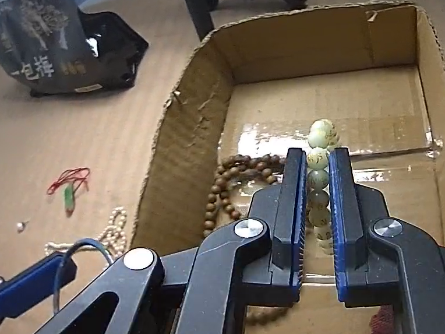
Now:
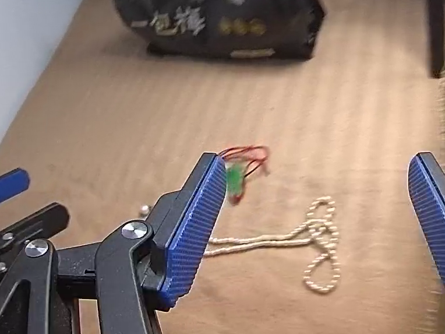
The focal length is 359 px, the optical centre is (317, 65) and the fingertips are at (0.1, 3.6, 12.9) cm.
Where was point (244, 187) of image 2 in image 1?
[74, 202]
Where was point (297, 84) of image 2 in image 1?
[117, 111]
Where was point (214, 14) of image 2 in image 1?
[56, 59]
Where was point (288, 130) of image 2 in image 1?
[105, 152]
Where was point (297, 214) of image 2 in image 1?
[103, 222]
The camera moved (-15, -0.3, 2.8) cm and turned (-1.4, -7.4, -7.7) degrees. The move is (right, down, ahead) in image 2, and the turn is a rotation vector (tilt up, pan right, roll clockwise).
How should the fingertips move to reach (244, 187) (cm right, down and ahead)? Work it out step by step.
Same point in image 1: (74, 202)
Lens distortion: too large to triangulate
Depth ≈ 26.7 cm
Right of the camera ≈ -5.7 cm
Down from the camera ≈ 9.6 cm
From the fingertips = (right, down, depth) - fingertips = (-5.7, 9.6, 26.7) - (0.1, 3.6, 12.9) = (-5.8, 6.0, 13.8) cm
Would closing now pinch that exact spot? no
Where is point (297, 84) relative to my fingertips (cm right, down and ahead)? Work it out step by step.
Same point in image 1: (117, 111)
Lens distortion: too large to triangulate
Depth ≈ 32.8 cm
Right of the camera = (x - centre x) · depth / focal length = (297 - 317) · 32.8 / 359 = -1.8 cm
Down from the camera = (y - centre y) · depth / focal length = (84 - 65) · 32.8 / 359 = 1.7 cm
From the fingertips = (right, down, depth) - fingertips = (-1.8, 1.7, 32.8) - (0.1, 3.6, 12.9) = (-1.9, -1.9, 19.9) cm
Would closing now pinch that exact spot? no
